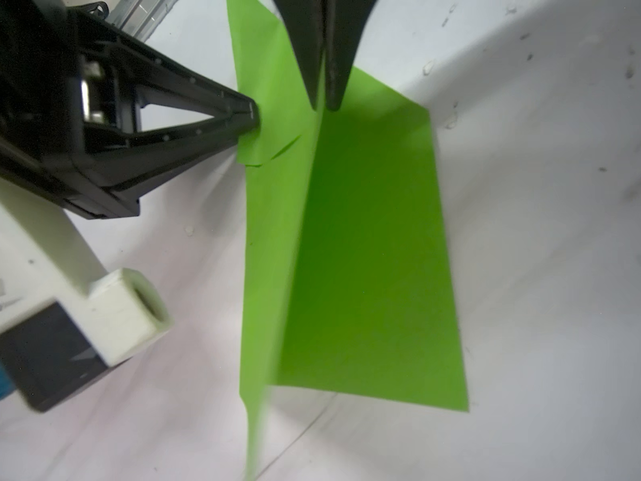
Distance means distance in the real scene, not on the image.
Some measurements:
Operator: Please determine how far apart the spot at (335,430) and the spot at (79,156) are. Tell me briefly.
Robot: About 14.1 cm.
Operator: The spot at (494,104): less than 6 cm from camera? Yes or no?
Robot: no
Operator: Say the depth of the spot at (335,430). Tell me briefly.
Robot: The spot at (335,430) sits about 10.8 cm away.
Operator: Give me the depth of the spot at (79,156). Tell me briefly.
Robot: It's roughly 10.5 cm from the lens.
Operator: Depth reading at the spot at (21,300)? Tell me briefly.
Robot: Around 9.5 cm.
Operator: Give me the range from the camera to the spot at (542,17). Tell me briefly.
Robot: It's roughly 8.9 cm from the lens.
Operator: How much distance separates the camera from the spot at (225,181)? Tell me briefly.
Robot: I'd say 16.3 cm.
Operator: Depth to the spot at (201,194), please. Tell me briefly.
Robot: Depth: 17.4 cm.
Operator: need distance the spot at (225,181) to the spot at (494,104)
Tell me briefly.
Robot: The distance is about 13.7 cm.
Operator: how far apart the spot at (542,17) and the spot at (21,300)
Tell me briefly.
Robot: ~19.7 cm
